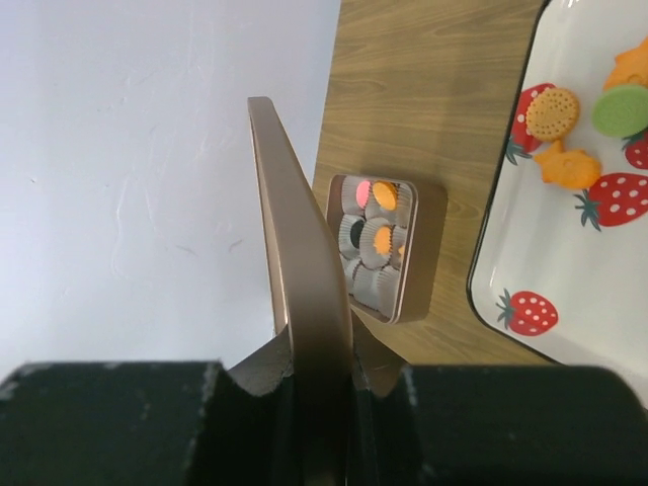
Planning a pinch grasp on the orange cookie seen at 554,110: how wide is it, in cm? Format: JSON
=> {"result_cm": 4.7}
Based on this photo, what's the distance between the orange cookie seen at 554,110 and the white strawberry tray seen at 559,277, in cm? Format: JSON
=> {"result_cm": 15.7}
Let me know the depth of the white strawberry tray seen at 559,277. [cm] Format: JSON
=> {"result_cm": 37.7}
